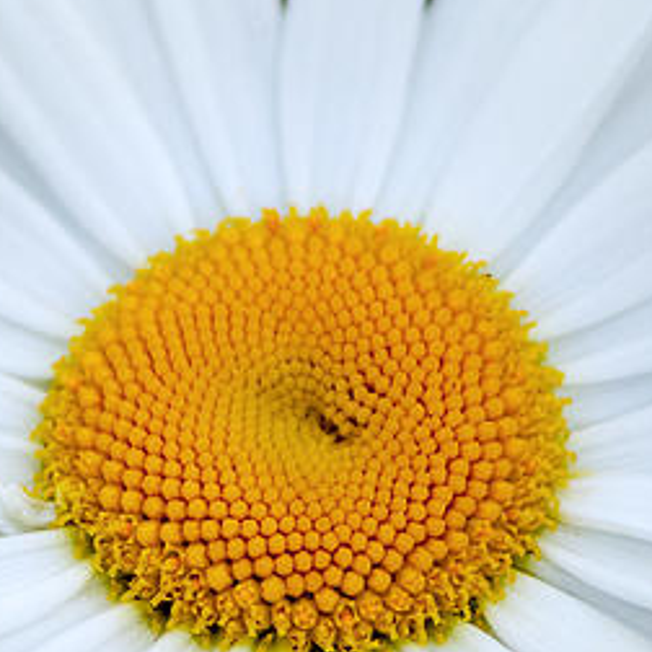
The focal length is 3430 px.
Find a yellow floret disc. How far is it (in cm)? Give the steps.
Location: (306, 433)
Edge pixels: (37, 433), (565, 438)
Size in the image = √((565 − 37)² + (438 − 433)²) = 528 px
True size ≈ 2.0 cm
Depth = focal length × true size ÷ size in the image = 3430 × 2.0 ÷ 528 = 13.0 cm
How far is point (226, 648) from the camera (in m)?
0.126
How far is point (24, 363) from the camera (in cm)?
13.5
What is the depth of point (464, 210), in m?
0.137
